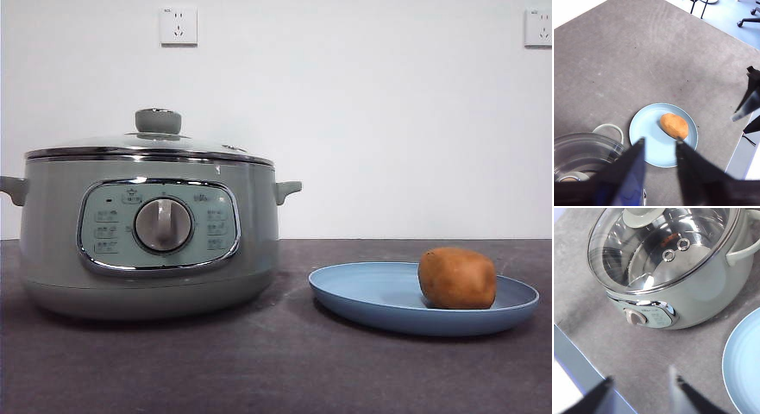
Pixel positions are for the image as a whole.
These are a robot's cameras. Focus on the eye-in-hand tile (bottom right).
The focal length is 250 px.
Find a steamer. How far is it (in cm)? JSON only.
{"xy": [700, 288], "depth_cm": 32.9}
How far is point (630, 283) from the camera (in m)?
0.45
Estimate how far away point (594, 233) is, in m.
0.42
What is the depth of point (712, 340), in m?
0.40
